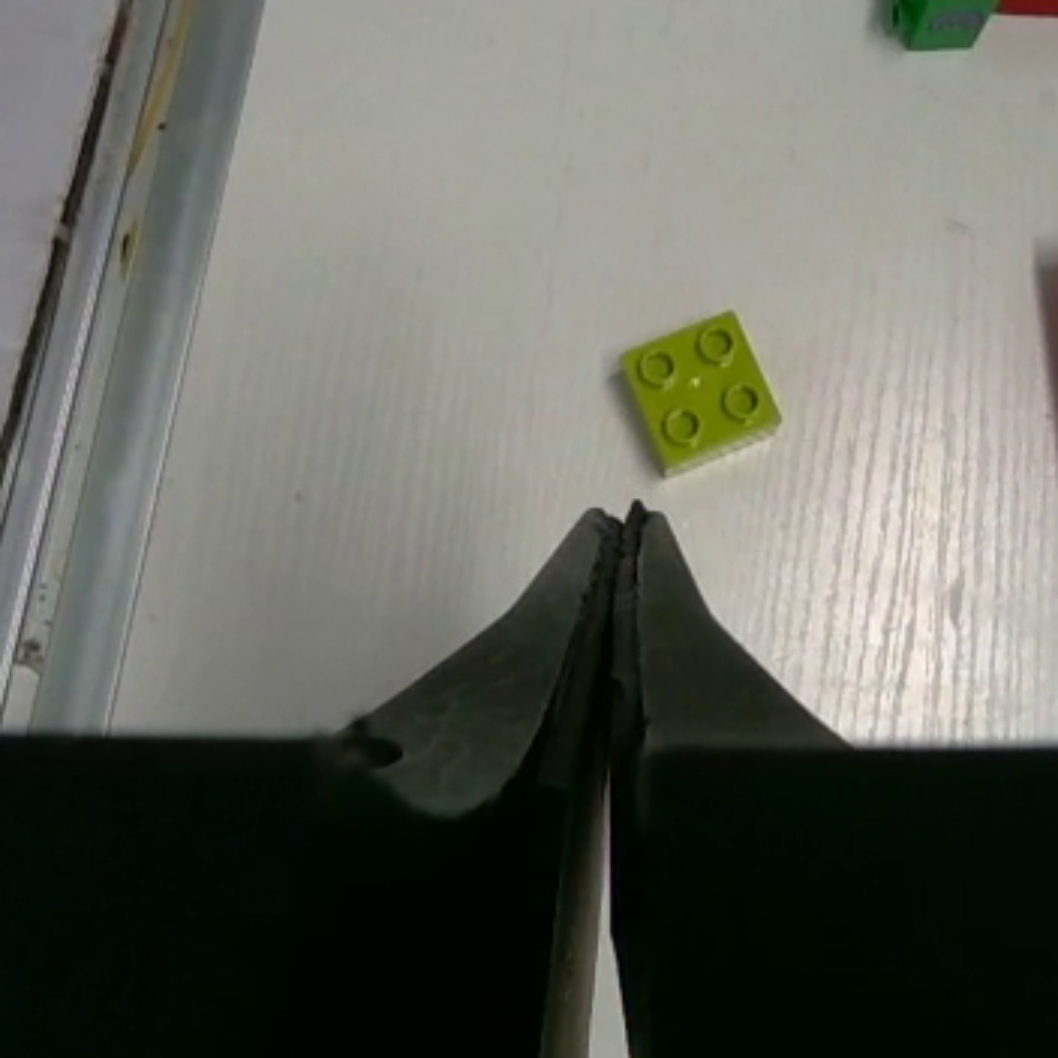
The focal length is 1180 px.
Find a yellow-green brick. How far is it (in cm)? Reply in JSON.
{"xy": [695, 383], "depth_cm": 29.6}
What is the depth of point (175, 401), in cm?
31.1
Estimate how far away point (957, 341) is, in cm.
32.0
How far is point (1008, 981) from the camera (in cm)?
3.0
